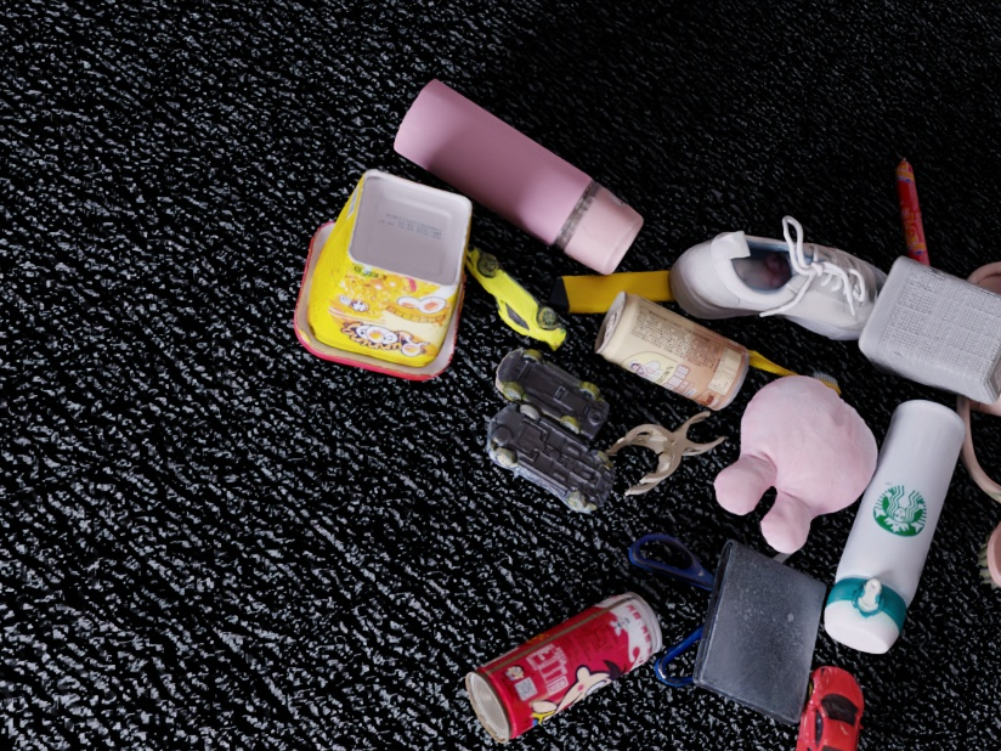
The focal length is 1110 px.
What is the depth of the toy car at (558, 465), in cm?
84.0
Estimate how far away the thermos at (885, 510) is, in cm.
92.6
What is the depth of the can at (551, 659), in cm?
77.9
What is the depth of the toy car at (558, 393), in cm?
85.7
